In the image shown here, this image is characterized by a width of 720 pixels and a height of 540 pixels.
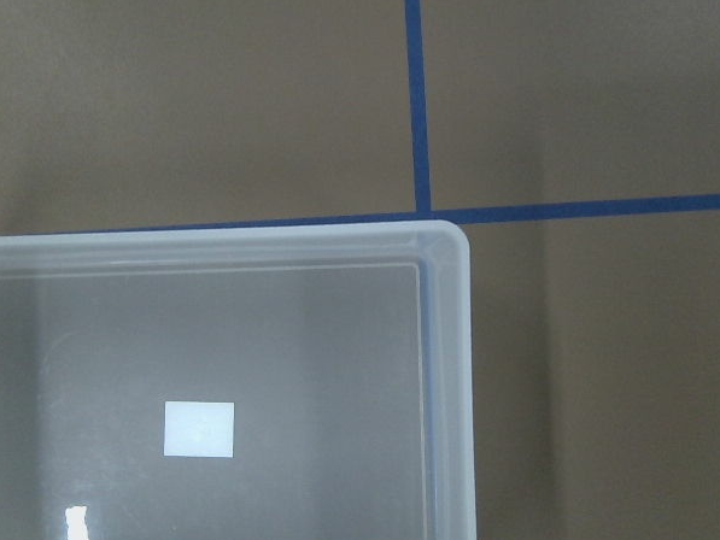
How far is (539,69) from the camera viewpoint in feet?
1.231

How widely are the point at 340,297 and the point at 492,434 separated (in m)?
0.135

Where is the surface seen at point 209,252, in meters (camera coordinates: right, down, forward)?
(-0.100, -0.012, 0.374)

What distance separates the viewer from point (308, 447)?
0.370 metres

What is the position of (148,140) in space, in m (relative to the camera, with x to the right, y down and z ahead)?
(-0.143, -0.088, 0.381)

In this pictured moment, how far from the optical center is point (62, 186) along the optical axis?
381 mm

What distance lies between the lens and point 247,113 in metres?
0.379

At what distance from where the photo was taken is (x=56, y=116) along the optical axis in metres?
0.383

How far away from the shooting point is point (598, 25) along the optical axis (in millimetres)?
375

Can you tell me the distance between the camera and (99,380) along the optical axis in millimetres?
375

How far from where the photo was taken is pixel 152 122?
381 millimetres

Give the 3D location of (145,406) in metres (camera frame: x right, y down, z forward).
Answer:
(-0.143, 0.091, 0.374)

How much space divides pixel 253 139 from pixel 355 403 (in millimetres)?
189

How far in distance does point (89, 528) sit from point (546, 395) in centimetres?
31.5

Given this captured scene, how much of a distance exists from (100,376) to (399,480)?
0.210m

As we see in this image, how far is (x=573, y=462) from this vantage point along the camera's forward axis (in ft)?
1.200

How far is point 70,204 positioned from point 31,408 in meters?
0.139

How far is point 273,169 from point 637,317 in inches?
10.25
